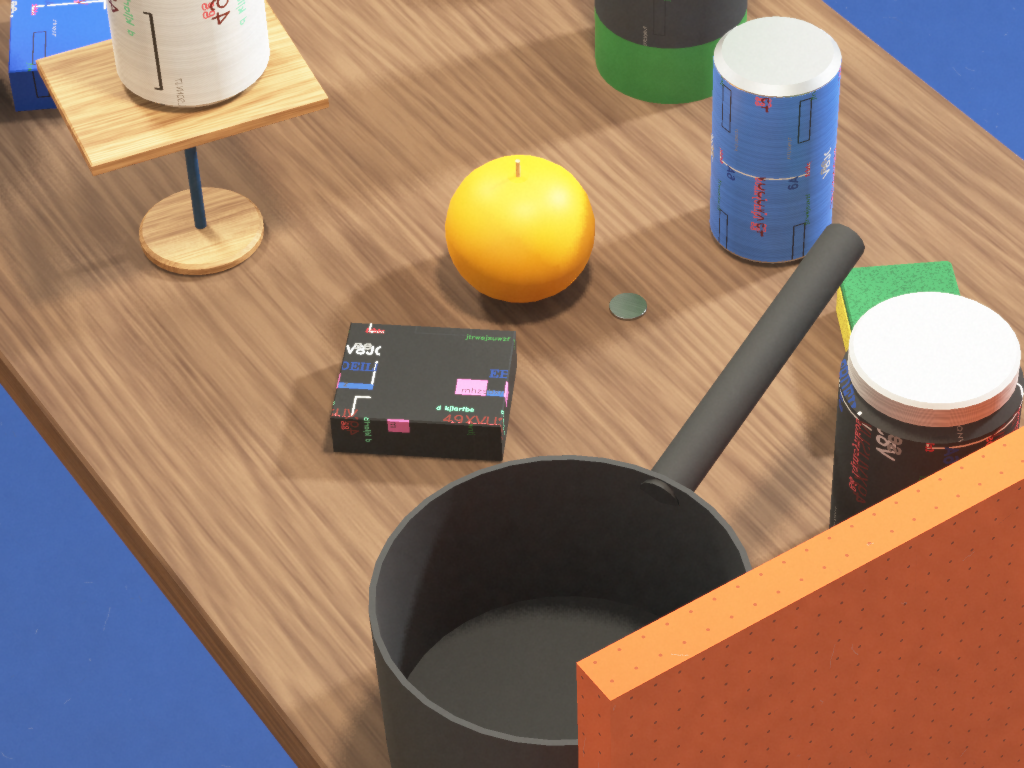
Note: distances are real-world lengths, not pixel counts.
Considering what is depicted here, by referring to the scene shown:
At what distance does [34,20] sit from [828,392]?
0.531 meters

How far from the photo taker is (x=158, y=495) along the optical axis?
144.5cm

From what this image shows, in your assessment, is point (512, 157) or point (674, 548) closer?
point (674, 548)

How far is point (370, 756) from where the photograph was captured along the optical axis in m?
1.322

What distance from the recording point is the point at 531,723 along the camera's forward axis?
52.28 inches

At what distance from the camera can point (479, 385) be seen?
145.8cm

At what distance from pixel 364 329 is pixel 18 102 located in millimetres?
303

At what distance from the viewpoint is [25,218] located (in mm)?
1602

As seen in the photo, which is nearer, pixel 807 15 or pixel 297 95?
pixel 297 95

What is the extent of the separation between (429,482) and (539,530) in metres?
0.110

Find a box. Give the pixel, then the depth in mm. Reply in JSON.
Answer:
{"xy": [424, 391], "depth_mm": 1456}

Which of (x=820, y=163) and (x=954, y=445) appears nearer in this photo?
(x=954, y=445)

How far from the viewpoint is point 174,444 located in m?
1.471

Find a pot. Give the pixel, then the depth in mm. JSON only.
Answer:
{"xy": [563, 564], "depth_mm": 1368}

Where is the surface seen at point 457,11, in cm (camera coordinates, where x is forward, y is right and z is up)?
(172.7, -3.3, 22.3)

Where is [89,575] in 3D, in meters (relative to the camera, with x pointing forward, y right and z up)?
(2.692, -0.394, -0.179)

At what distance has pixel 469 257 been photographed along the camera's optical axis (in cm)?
150.2

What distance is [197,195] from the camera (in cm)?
156.2

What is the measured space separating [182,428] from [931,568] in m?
0.559
